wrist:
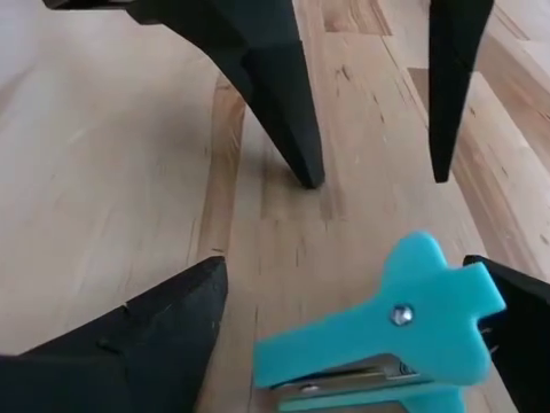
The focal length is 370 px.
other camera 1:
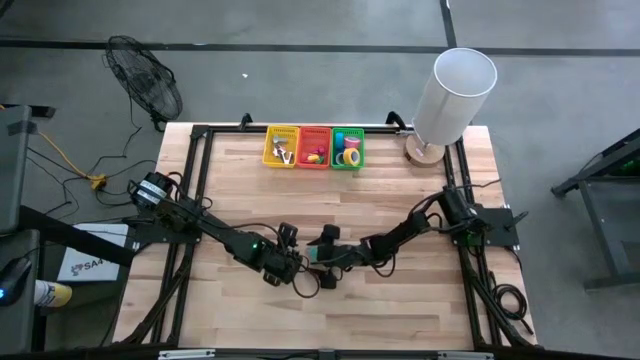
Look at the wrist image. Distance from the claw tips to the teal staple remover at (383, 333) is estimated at four centimetres.
